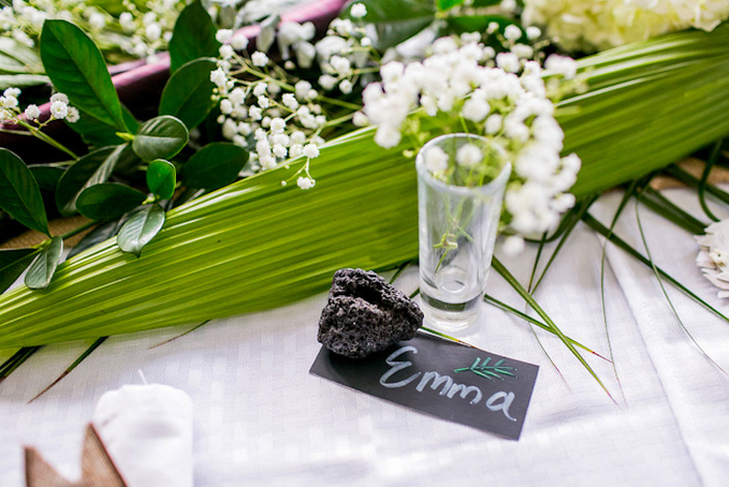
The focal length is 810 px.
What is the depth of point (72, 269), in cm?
36.2
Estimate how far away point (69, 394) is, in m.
0.356
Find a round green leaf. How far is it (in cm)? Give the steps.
Position in the image: (80, 71)
Edges: (46, 21), (121, 130)
Size in pixels = √((121 - 46)² + (130 - 21)²) = 132 px
Real size ≈ 5.9 cm
Depth = focal length × real size / size in pixels = 810 × 5.9 / 132 = 36.2 cm
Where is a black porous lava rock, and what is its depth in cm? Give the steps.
Position in the image: (366, 315)
Edges: (320, 318), (422, 313)
Size in pixels = √((422 - 320)² + (318 - 313)²) = 102 px
Real size ≈ 4.3 cm
Depth = focal length × real size / size in pixels = 810 × 4.3 / 102 = 34.1 cm
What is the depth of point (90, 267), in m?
0.360
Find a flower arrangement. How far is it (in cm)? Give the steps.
Position in the image: (491, 116)
Edges: (391, 62), (574, 199)
Size in pixels = √((574 - 391)² + (199 - 62)²) = 229 px
Real size ≈ 8.0 cm
Depth = focal length × real size / size in pixels = 810 × 8.0 / 229 = 28.3 cm
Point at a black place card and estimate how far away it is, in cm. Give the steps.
Position in the image: (441, 381)
Edges: (316, 360), (530, 397)
Size in pixels = √((530 - 316)² + (397 - 360)²) = 217 px
Real size ≈ 9.4 cm
Depth = focal length × real size / size in pixels = 810 × 9.4 / 217 = 35.1 cm
